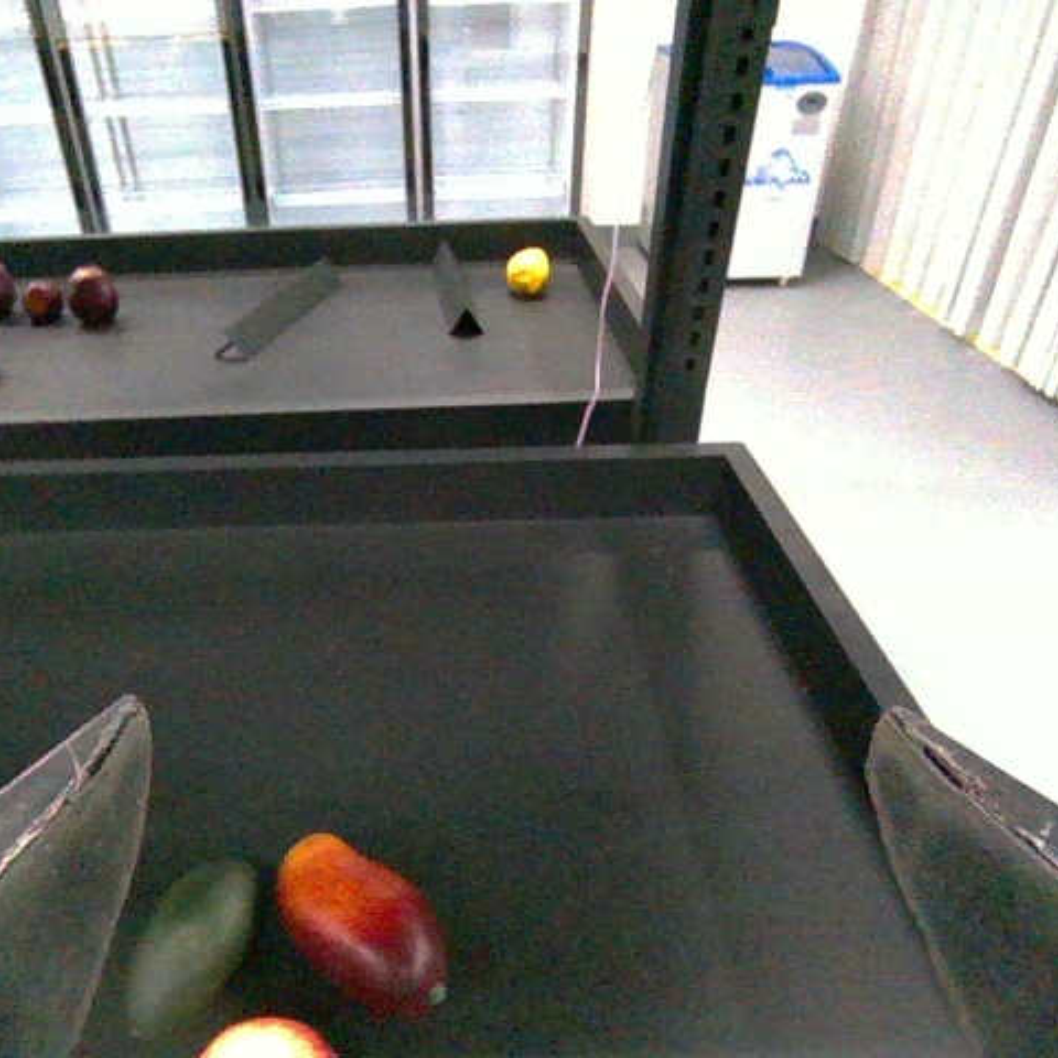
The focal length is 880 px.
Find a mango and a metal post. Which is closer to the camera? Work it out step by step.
Mango: pixel (362, 922), depth ≈ 46.0 cm
Metal post: pixel (702, 223), depth ≈ 74.4 cm
Depths: 46.0 < 74.4
Closer: mango
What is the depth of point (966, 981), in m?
0.084
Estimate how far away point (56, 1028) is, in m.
0.081
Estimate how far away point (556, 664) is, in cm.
70.2
